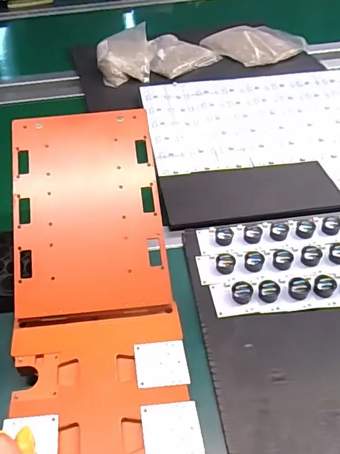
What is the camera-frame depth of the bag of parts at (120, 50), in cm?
89.9
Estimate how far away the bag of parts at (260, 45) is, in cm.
92.0
